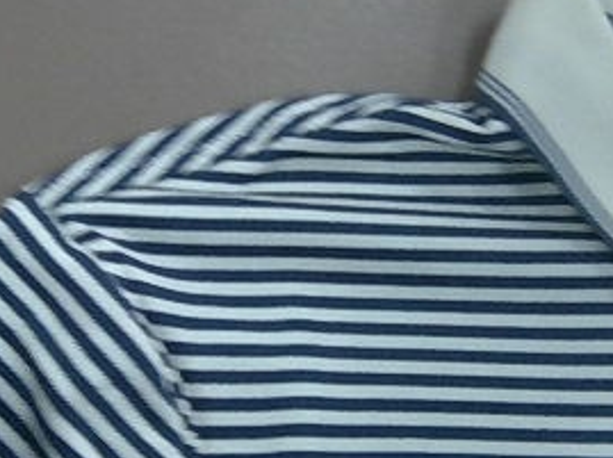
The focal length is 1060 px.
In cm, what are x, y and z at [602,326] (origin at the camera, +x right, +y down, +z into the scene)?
(7.2, 2.4, 27.0)

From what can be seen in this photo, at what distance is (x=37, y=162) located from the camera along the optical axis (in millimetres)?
246

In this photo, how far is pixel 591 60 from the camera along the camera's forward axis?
0.909ft

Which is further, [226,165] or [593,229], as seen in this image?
[593,229]

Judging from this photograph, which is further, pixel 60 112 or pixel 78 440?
pixel 60 112

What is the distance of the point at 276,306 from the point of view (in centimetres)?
24.8

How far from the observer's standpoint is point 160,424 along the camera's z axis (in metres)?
0.227

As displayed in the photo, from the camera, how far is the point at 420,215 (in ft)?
0.868

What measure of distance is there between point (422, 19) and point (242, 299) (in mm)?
94

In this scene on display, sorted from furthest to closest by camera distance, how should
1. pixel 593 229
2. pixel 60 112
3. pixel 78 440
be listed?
pixel 593 229, pixel 60 112, pixel 78 440

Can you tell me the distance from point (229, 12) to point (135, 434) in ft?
0.367

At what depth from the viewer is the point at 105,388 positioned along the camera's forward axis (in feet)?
0.733

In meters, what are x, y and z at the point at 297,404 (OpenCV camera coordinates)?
(-0.002, 0.040, 0.240)

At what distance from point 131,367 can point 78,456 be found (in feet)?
0.074

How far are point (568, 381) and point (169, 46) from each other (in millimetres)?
127

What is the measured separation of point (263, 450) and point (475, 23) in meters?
0.131

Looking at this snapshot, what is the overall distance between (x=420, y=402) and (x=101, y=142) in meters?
0.097

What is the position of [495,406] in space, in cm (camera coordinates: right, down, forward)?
(4.4, 4.2, 25.4)

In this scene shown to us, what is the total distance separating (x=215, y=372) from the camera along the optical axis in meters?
0.238

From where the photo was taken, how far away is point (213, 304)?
0.800 ft

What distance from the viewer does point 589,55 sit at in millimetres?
277

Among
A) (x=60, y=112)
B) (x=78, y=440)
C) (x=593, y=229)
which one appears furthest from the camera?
(x=593, y=229)

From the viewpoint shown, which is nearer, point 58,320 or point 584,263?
point 58,320
